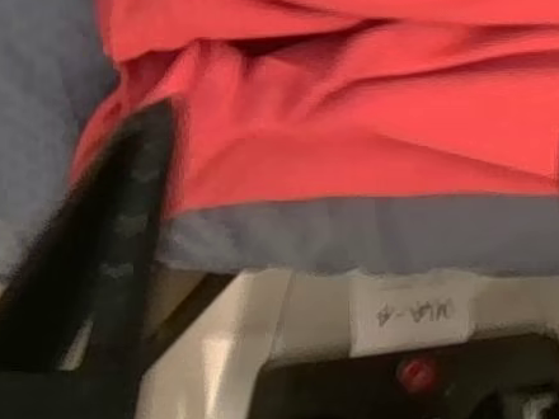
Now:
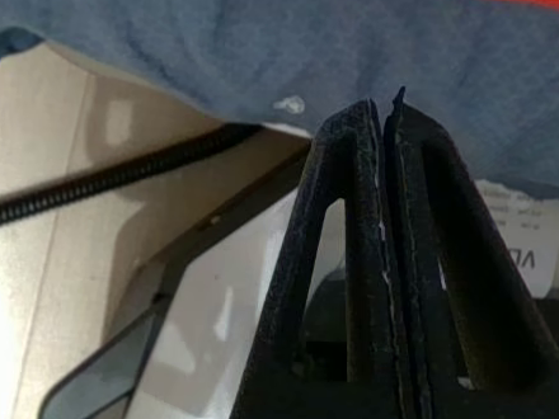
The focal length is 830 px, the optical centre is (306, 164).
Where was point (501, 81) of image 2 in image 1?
[261, 246]
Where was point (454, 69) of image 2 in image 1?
[219, 246]
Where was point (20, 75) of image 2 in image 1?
out of view
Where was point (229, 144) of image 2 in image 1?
hidden
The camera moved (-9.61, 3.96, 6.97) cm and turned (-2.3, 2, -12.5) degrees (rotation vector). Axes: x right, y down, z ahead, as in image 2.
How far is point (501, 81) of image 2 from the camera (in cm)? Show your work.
In image 1: (261, 246)
Lens distortion: small
With the camera's turn undone = (261, 246) rotated by (2.3, -2, 12.5) degrees = (219, 198)
Parallax in x = 219 - 501 = -282 px
Pixels from centre = 219 - 306 = -87 px
Depth = (focal length * move right - pixels from centre * move ahead) / parallax = (830 * (-9.61) - (-87) * 6.97) / (-282) = (-7976.3 - (-606.39)) / (-282) = -7369.91 / (-282) = 26.1 cm
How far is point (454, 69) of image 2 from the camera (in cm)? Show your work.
In image 1: (219, 246)
Lens distortion: small
With the camera's turn undone = (219, 246) rotated by (2.3, -2, 12.5) degrees = (178, 189)
Parallax in x = 178 - 454 = -276 px
Pixels from centre = 178 - 306 = -128 px
Depth = (focal length * move right - pixels from centre * move ahead) / parallax = (830 * (-9.61) - (-128) * 6.97) / (-276) = (-7976.3 - (-892.16)) / (-276) = -7084.14 / (-276) = 25.7 cm
